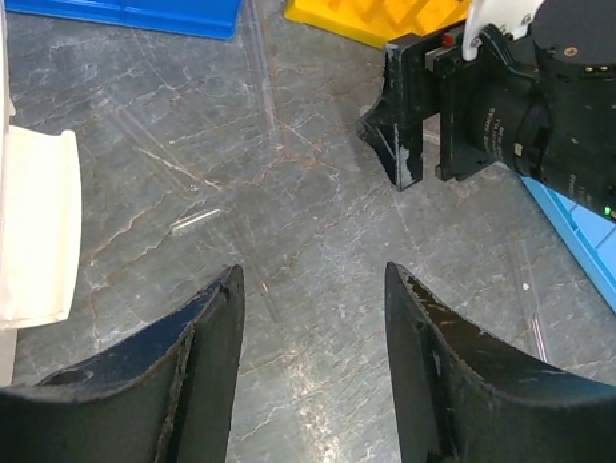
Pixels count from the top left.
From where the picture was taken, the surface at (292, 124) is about 0.422 meters away.
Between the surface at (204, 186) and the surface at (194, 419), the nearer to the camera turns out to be the surface at (194, 419).
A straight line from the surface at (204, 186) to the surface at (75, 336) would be 0.133 meters long.
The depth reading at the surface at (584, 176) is 0.245 meters.
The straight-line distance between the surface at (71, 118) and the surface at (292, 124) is 0.164 meters.
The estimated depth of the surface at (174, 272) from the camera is 0.365 meters.
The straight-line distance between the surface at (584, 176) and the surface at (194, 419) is 0.225 meters.
